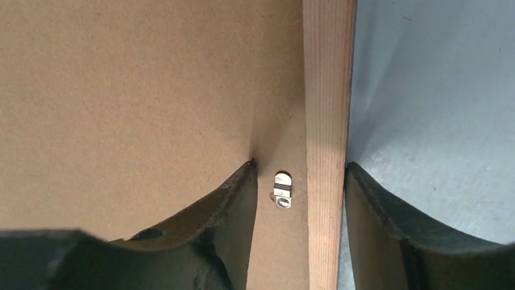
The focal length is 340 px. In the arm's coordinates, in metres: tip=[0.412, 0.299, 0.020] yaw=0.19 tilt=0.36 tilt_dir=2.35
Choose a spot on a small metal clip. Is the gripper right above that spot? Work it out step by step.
Small metal clip: at (281, 196)
Where the gripper would land: (302, 163)
Error right in the image ≈ -0.010 m
Error up in the image ≈ -0.022 m
Image right, in the arm's axes = (cos(yaw), sin(yaw)) = (cos(0.19), sin(0.19)) = (0.982, 0.189)
Image up, in the arm's axes = (-sin(yaw), cos(yaw)) = (-0.189, 0.982)
Move = error right × image right + error up × image up = -0.010 × (0.982, 0.189) + (-0.022) × (-0.189, 0.982) = (-0.006, -0.023) m
New position = tip + move = (0.412, 0.299) + (-0.006, -0.023) = (0.406, 0.276) m
Distance to move = √((-0.006)² + (-0.023)²) = 0.024 m
Lined up (within 0.02 m)? 0.024 ≥ 0.02, so no
